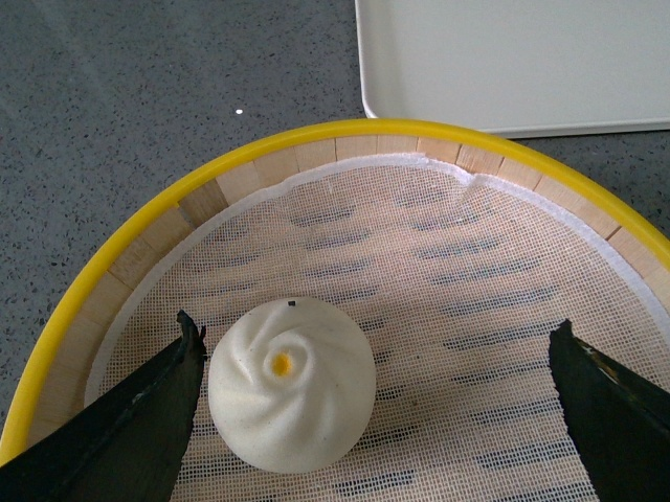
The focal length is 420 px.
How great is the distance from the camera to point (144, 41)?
31.5cm

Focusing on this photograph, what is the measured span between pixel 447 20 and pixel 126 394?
32.5 centimetres

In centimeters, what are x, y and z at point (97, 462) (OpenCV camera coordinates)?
(-3.5, 3.1, 6.2)

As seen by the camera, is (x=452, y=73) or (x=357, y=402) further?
(x=452, y=73)

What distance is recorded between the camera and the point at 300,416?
0.119 metres

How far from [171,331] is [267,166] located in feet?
0.248

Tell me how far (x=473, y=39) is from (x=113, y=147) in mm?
252

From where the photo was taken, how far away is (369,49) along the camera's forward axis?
0.279 m

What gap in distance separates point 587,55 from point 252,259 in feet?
0.859

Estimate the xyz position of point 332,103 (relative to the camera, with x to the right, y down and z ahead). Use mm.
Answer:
(-1, -98, 264)

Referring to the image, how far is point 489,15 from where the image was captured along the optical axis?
304mm

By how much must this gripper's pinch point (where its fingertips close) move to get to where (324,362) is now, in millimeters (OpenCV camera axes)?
(-12, 10, 23)

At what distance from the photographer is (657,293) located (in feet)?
0.443

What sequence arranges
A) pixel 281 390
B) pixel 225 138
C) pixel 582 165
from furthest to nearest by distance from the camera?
pixel 225 138 → pixel 582 165 → pixel 281 390

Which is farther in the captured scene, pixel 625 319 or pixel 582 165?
pixel 582 165

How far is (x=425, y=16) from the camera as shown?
0.306 meters

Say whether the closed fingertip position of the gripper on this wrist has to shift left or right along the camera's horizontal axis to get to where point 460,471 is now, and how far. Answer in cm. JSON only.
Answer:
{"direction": "right", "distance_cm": 3.3}

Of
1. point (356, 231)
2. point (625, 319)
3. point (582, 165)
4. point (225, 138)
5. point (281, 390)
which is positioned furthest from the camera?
point (225, 138)

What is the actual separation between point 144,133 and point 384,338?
20.4cm

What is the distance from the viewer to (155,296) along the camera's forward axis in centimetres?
16.3

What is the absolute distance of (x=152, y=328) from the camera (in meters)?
0.160

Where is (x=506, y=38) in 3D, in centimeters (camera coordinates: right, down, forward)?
(12.0, -15.4, 29.0)

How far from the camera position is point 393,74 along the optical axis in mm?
272

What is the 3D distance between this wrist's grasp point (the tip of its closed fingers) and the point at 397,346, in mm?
60

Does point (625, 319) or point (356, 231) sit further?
point (356, 231)

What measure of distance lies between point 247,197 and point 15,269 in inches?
5.62

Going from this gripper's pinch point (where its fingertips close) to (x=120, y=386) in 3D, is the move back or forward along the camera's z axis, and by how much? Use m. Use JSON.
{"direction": "back", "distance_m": 0.024}
